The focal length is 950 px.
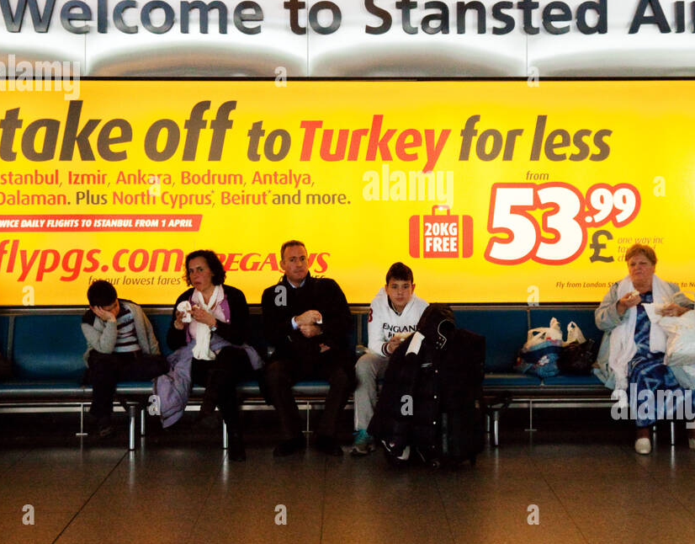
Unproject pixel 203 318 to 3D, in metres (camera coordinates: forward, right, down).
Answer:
(6.75, -1.00, 0.32)

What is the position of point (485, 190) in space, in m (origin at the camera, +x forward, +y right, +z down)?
(7.53, 1.10, -0.65)

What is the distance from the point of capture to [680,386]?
21.4 ft

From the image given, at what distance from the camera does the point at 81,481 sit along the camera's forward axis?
6020 mm

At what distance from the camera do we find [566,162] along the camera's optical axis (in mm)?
7491

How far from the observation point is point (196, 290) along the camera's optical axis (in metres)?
6.96

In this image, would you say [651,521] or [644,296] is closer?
[651,521]

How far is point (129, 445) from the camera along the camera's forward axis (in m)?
6.97

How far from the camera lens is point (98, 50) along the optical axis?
7.49m

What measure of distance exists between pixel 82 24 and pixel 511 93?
3.41 metres

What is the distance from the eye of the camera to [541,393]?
678cm

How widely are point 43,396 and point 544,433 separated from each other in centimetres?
366

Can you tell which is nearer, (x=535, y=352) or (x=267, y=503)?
(x=267, y=503)

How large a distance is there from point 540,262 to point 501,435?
1407 mm

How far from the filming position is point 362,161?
7545 mm

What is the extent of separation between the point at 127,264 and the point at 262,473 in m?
2.32

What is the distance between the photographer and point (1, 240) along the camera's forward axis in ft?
24.8

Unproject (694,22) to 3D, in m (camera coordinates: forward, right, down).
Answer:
(7.30, 2.75, -1.98)

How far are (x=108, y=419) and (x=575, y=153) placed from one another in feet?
13.9

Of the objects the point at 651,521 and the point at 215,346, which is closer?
the point at 651,521

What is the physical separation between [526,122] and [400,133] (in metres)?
1.01
